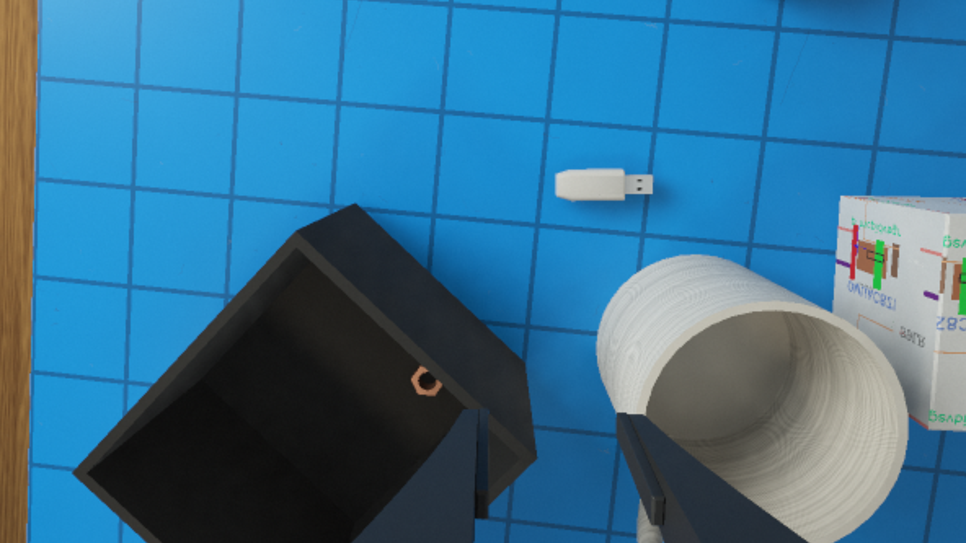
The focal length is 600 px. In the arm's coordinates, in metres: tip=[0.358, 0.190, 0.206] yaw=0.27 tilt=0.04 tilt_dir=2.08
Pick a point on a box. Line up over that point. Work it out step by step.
Box: at (919, 299)
Spot straight below the gripper: (524, 277)
Gap right in the image ≈ 0.135 m
Gap up in the image ≈ 0.008 m (measured in the arm's xy plane; from this camera angle, the point appears below the landing spot)
Image right, in the arm's axes = (cos(yaw), sin(yaw)) = (cos(0.27), sin(0.27)) = (0.964, 0.267)
Image up, in the arm's axes = (-sin(yaw), cos(yaw)) = (-0.267, 0.964)
Move = gap right × image right + gap up × image up = 0.135 × (0.964, 0.267) + 0.008 × (-0.267, 0.964) = (0.128, 0.044) m
Target = tip + move = (0.358, 0.190) + (0.128, 0.044) = (0.486, 0.234) m
Distance to move = √(0.128² + 0.044²) = 0.135 m
Already lined up (within 0.02 m)? 0.135 ≥ 0.02, so no
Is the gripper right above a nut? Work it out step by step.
Nut: at (423, 385)
Spot straight below the gripper: (524, 277)
Gap right in the image ≈ -0.046 m
Gap up in the image ≈ -0.049 m
Image right, in the arm's axes = (cos(yaw), sin(yaw)) = (cos(0.27), sin(0.27)) = (0.964, 0.267)
Image up, in the arm's axes = (-sin(yaw), cos(yaw)) = (-0.267, 0.964)
Move = gap right × image right + gap up × image up = -0.046 × (0.964, 0.267) + (-0.049) × (-0.267, 0.964) = (-0.031, -0.060) m
Target = tip + move = (0.358, 0.190) + (-0.031, -0.060) = (0.327, 0.130) m
Distance to move = √((-0.031)² + (-0.060)²) = 0.068 m
Lined up (within 0.02 m)? 0.068 ≥ 0.02, so no
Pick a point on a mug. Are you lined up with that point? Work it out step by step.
Mug: at (756, 393)
Spot straight below the gripper: (524, 277)
Gap right in the image ≈ 0.103 m
Gap up in the image ≈ -0.049 m
Image right, in the arm's axes = (cos(yaw), sin(yaw)) = (cos(0.27), sin(0.27)) = (0.964, 0.267)
Image up, in the arm's axes = (-sin(yaw), cos(yaw)) = (-0.267, 0.964)
Move = gap right × image right + gap up × image up = 0.103 × (0.964, 0.267) + (-0.049) × (-0.267, 0.964) = (0.112, -0.020) m
Target = tip + move = (0.358, 0.190) + (0.112, -0.020) = (0.470, 0.170) m
Distance to move = √(0.112² + (-0.020)²) = 0.114 m
Lined up (within 0.02 m)? 0.114 ≥ 0.02, so no
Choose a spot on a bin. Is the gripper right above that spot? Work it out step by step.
Bin: at (307, 410)
Spot straight below the gripper: (524, 277)
Gap right in the image ≈ -0.099 m
Gap up in the image ≈ -0.063 m
Image right, in the arm's axes = (cos(yaw), sin(yaw)) = (cos(0.27), sin(0.27)) = (0.964, 0.267)
Image up, in the arm's axes = (-sin(yaw), cos(yaw)) = (-0.267, 0.964)
Move = gap right × image right + gap up × image up = -0.099 × (0.964, 0.267) + (-0.063) × (-0.267, 0.964) = (-0.079, -0.087) m
Target = tip + move = (0.358, 0.190) + (-0.079, -0.087) = (0.279, 0.103) m
Distance to move = √((-0.079)² + (-0.087)²) = 0.118 m
Lined up (within 0.02 m)? 0.118 ≥ 0.02, so no
